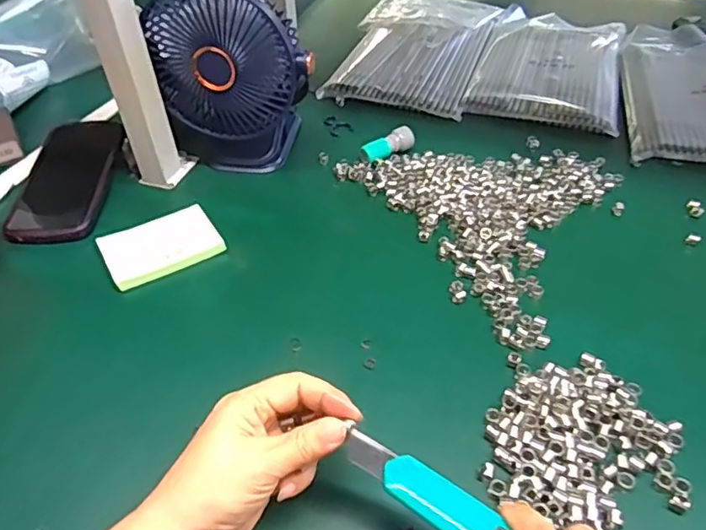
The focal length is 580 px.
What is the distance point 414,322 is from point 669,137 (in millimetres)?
399

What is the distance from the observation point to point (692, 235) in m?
0.521

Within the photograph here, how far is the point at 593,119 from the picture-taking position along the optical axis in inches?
26.70

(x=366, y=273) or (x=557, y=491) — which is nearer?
(x=557, y=491)

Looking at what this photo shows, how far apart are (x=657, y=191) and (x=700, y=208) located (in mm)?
52

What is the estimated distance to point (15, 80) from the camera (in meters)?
0.728

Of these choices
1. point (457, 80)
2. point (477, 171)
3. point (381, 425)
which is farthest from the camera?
point (457, 80)

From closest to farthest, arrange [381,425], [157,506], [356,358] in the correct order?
[157,506] < [381,425] < [356,358]

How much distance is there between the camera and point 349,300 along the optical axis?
1.577ft

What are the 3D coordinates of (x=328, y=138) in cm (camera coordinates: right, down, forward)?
(-2.8, -14.7, 67.4)

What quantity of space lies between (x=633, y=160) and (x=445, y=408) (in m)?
0.395

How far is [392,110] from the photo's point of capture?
711 millimetres

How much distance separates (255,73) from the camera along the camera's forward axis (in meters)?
0.575

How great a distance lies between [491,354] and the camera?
1.425ft

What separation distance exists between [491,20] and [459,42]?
0.097 meters

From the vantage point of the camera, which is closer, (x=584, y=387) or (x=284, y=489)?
(x=284, y=489)

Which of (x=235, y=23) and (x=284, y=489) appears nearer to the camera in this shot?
(x=284, y=489)

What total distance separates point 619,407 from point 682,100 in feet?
1.586

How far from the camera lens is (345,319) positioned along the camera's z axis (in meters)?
0.465

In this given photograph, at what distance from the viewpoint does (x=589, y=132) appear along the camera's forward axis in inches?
26.41

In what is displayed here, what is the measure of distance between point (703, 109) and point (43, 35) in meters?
0.859

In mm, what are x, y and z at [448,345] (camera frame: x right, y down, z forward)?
(75, 63, 445)

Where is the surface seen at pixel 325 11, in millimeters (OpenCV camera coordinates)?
(-54, -499, 1139)
